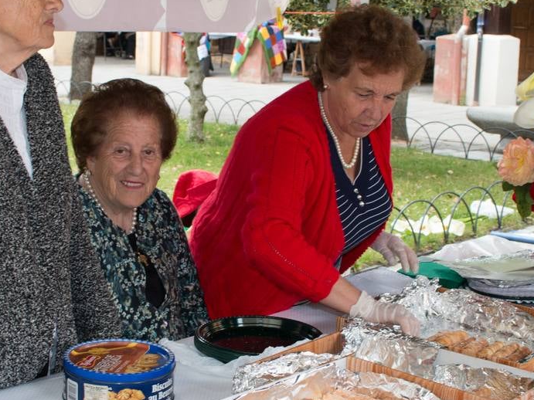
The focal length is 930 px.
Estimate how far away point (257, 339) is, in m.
2.250
